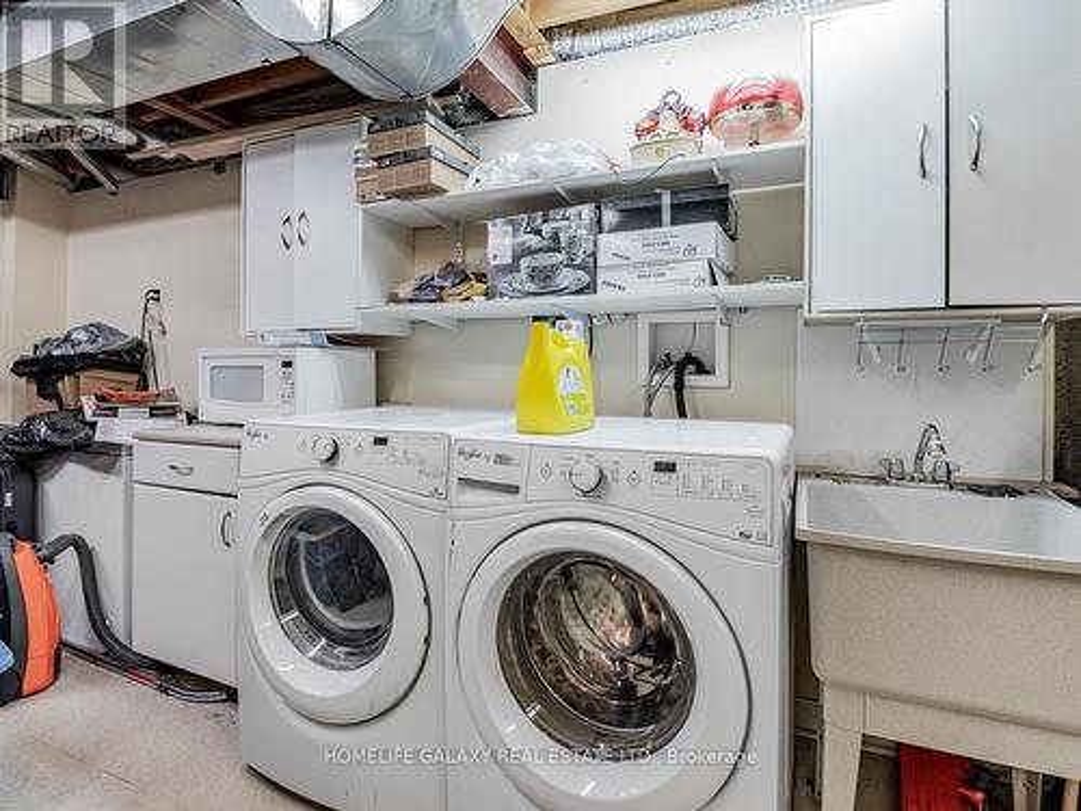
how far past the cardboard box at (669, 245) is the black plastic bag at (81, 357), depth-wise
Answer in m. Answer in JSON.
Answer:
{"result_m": 0.94}
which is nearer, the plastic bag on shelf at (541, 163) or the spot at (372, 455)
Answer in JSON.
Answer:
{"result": "spot at (372, 455)"}
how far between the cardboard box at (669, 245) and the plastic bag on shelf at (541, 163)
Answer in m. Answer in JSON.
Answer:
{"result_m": 0.44}
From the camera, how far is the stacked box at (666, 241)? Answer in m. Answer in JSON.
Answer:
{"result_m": 1.75}
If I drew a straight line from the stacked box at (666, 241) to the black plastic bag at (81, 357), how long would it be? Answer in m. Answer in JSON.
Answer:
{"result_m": 2.31}
